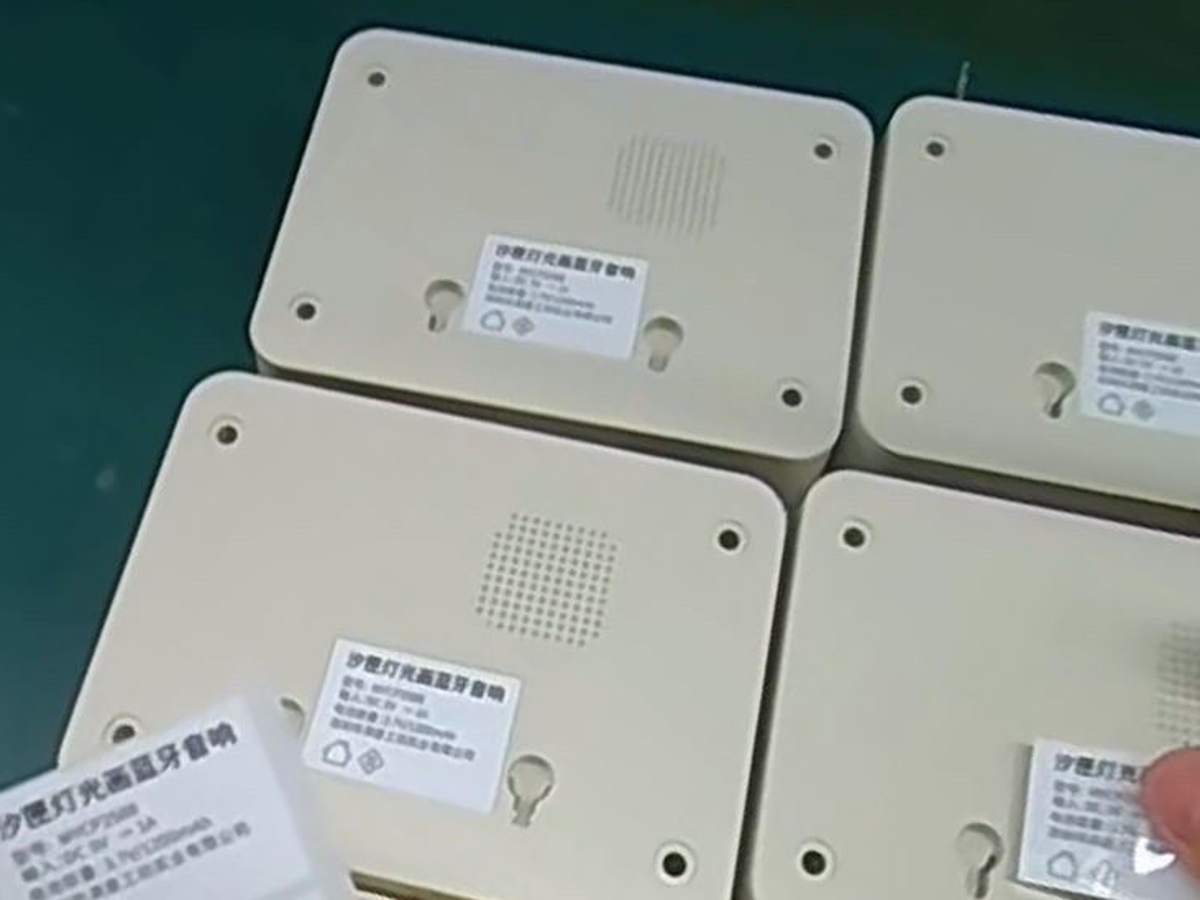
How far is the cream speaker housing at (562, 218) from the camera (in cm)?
31.9
